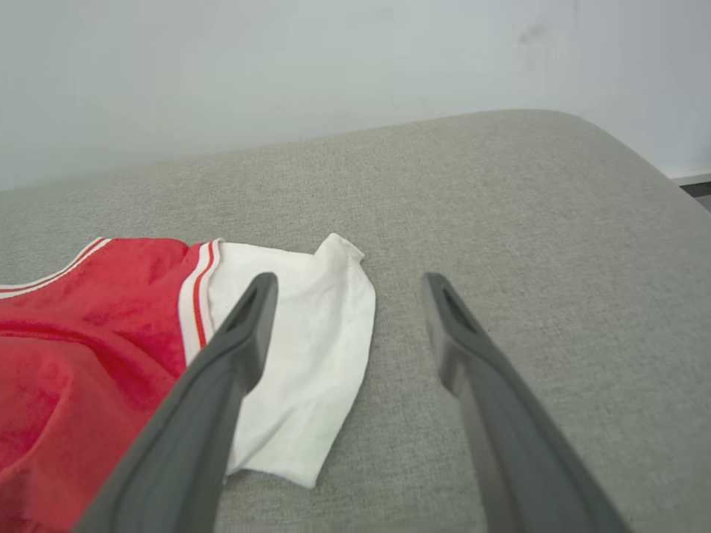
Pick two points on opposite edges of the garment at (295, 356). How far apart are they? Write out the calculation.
Actual size ≈ 13.2 cm
Endpoints: (287, 252), (307, 487)
Size in pixels = √((307 - 287)² + (487 - 252)²) = 236 px
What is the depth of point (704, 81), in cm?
56.0
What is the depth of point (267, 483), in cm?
16.0
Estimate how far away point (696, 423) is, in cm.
16.3
